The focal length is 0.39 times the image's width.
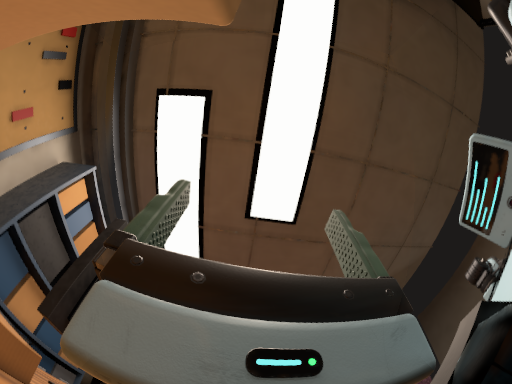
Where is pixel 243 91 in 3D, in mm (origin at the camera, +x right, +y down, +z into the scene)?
(-108, -872, 1603)

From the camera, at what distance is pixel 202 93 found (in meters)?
1.60

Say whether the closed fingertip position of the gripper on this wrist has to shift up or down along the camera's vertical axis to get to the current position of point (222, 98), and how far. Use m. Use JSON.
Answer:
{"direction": "up", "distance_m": 0.834}

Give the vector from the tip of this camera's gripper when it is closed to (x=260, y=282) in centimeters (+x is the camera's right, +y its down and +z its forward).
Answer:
(-0.3, 1.7, -9.3)

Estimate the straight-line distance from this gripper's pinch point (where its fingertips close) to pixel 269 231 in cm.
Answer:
209.0

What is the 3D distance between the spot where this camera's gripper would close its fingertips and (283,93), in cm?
164.9

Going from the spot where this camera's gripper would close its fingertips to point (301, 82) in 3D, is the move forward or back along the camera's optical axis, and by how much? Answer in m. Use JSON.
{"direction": "forward", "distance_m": 1.352}

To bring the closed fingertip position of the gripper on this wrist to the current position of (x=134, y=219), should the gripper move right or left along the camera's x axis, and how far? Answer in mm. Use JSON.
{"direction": "left", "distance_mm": 66}

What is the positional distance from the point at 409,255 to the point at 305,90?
2811mm

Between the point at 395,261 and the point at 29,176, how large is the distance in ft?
14.72

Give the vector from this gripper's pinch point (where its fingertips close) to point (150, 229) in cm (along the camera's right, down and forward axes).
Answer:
(-5.5, 0.7, -6.5)

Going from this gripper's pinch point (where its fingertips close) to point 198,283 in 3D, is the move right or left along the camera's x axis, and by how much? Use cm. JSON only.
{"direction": "left", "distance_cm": 2.1}

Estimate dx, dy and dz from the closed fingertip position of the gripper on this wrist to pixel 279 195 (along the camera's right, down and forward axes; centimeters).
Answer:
(22.3, 2.3, 179.5)

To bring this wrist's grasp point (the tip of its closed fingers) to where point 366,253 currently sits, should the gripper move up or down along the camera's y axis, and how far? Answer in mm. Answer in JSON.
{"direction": "down", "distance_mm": 25}

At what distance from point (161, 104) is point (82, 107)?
3.332ft

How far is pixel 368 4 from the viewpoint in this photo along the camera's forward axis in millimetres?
1131

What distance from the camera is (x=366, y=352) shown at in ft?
0.12

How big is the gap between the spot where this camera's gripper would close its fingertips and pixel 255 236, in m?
2.13

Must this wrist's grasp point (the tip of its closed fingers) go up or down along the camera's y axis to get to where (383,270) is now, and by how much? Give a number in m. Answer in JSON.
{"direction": "down", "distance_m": 0.032}

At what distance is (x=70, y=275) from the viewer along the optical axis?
323 mm
